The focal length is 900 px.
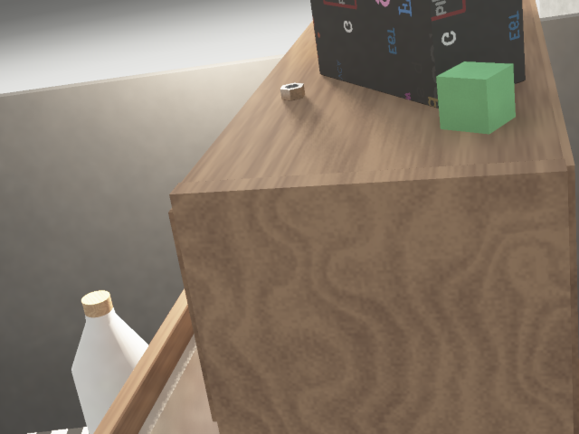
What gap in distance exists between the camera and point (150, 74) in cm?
124.4

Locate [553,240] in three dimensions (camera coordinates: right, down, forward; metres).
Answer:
(0.112, 0.010, 0.381)

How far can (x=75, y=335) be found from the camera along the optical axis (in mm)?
1399

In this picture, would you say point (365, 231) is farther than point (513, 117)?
No

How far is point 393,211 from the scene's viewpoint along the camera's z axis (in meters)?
0.390

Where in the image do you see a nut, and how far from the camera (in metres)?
[292, 91], 0.523 metres

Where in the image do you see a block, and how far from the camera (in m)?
(476, 97), 0.419 m

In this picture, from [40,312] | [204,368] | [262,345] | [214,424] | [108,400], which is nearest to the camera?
[262,345]

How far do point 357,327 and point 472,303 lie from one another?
0.178 feet

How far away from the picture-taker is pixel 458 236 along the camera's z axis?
38.9cm

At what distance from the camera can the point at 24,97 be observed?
1249 millimetres

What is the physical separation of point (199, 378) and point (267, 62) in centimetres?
66.8

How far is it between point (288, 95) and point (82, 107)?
0.789 metres

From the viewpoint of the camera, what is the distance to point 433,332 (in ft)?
1.347

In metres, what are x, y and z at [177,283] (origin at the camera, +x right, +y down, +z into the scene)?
(-0.169, 0.101, 1.362)

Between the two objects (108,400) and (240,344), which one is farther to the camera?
(108,400)

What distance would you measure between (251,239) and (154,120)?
0.881 m

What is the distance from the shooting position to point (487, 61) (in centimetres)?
47.6

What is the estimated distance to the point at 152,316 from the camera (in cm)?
138.5
